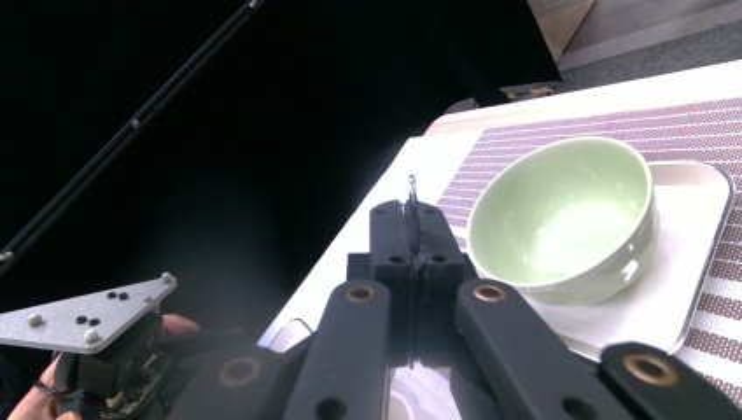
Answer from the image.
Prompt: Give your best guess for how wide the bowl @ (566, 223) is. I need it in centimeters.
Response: 11.7 centimetres

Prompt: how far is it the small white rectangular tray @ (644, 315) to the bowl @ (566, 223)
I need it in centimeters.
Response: 8.6 centimetres

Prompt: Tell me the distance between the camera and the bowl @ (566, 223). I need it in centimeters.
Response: 29.1 centimetres

